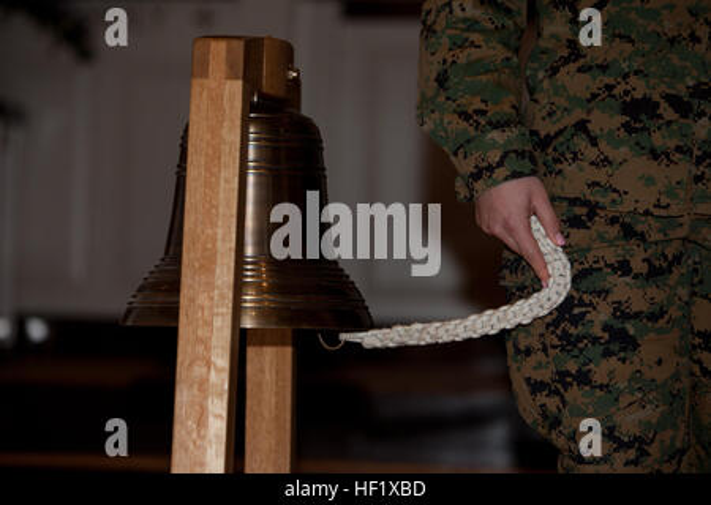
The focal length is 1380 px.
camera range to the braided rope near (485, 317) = 1.4 metres.
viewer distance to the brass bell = 1.4 metres.
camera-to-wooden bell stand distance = 1.2 metres.
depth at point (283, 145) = 1.4 metres.
